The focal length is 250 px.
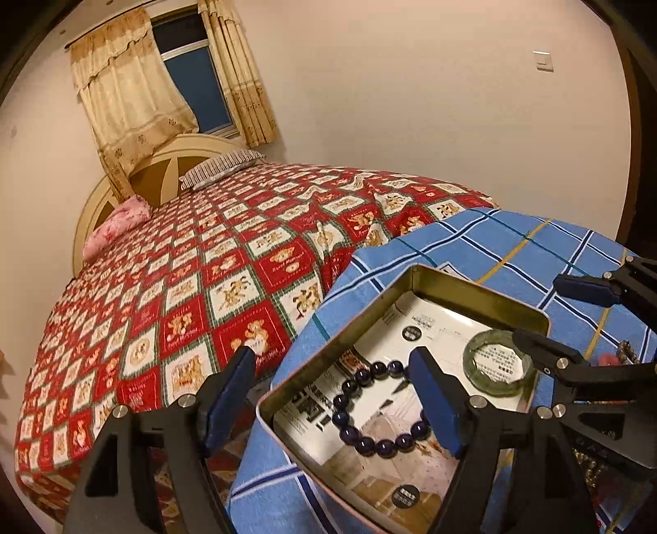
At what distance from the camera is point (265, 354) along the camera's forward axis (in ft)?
0.917

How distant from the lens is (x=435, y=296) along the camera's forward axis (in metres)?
0.244

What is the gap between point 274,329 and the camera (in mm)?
297

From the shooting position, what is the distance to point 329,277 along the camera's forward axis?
0.338m

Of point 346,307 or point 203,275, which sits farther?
point 203,275

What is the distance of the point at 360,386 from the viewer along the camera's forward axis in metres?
0.192

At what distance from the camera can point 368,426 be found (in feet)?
0.540

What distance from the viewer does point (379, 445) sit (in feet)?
0.470

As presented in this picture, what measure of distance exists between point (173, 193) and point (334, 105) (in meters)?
1.471

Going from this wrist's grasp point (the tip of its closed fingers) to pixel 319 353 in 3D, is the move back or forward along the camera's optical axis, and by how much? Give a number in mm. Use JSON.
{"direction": "forward", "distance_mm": 46}

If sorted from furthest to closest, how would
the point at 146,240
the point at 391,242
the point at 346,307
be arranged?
the point at 146,240 > the point at 391,242 > the point at 346,307

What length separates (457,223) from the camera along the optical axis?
33.4 centimetres

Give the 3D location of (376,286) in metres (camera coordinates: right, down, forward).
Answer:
(0.049, 0.003, 0.273)

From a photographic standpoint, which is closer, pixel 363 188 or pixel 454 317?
pixel 454 317

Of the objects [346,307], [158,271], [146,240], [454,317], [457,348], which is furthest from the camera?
[146,240]

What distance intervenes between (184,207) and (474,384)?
1.432 meters

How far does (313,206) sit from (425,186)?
10.25 inches

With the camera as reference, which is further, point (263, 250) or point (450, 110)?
point (450, 110)

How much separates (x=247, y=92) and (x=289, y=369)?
2.178m

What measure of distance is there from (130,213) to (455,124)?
6.568ft

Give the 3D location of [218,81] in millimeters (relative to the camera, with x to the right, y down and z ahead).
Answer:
(-940, -1691, 1448)

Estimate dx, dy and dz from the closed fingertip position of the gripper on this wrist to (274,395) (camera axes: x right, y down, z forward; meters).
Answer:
(-0.038, 0.041, 0.027)

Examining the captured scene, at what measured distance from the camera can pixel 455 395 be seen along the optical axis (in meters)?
0.074

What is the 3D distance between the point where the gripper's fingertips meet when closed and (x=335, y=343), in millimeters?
59

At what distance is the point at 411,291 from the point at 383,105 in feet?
5.342

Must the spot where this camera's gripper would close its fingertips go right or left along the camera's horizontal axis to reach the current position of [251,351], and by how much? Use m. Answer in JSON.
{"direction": "left", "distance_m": 0.036}

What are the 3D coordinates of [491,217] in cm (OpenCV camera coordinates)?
(25.1, -10.3, 32.8)
